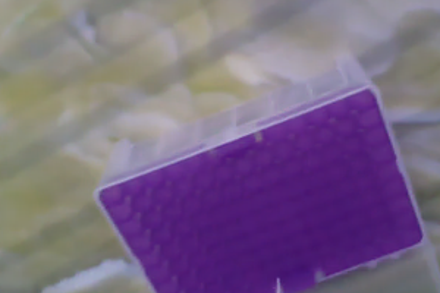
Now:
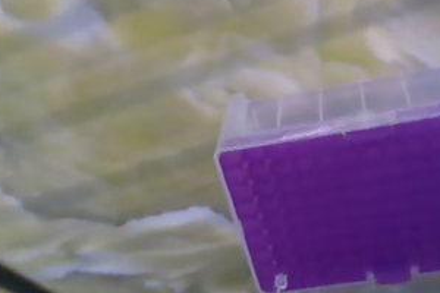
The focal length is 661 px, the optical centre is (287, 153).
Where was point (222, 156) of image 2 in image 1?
[101, 194]
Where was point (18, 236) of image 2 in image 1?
out of view
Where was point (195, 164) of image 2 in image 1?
[96, 218]
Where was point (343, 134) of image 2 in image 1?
[211, 150]
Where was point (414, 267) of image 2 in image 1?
[318, 272]
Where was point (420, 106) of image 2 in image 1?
[279, 114]
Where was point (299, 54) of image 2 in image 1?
[170, 92]
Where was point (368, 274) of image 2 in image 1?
[275, 290]
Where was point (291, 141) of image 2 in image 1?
[164, 169]
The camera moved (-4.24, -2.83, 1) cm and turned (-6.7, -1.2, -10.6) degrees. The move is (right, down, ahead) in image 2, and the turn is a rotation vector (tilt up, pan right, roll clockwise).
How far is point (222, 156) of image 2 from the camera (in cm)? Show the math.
Match in image 1: (101, 194)
Lens distortion: small
With the camera's turn undone = (101, 194) rotated by (6.7, 1.2, 10.6) degrees = (118, 83)
Parallax in x = 118 - 222 = -104 px
Pixels from centre = 118 - 287 = -169 px
Depth = (focal length * move right - pixels from centre * move ahead) / parallax = (661 * (-4.24) - (-169) * 1) / (-104) = (-2802.64 - (-169)) / (-104) = -2633.64 / (-104) = 25.3 cm
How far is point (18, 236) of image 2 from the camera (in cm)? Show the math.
Match in image 1: out of view, so can't triangulate
Estimated depth: about 34.2 cm
